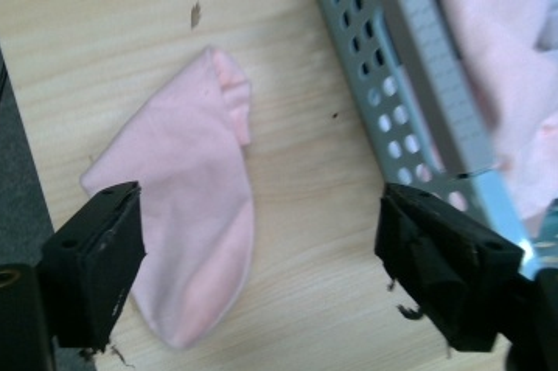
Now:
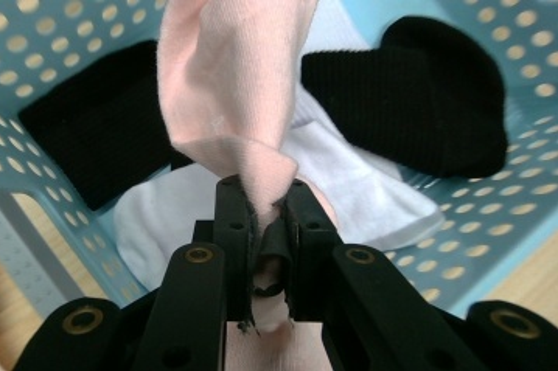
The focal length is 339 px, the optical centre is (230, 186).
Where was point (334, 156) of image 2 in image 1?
out of view
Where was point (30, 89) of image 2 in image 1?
out of view
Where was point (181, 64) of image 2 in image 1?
out of view
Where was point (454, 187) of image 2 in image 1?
out of view
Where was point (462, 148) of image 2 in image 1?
out of view
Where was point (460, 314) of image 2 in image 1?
out of view
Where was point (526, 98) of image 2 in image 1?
out of view
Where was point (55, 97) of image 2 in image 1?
out of view
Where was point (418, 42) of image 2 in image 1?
out of view
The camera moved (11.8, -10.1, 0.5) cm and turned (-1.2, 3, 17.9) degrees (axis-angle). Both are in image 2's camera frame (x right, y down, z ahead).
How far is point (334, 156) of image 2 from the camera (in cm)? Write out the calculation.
In image 1: out of view, so can't triangulate
Estimated depth ~ 17.3 cm
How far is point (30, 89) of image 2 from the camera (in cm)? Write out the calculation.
In image 1: out of view, so can't triangulate
Estimated depth ~ 18.0 cm
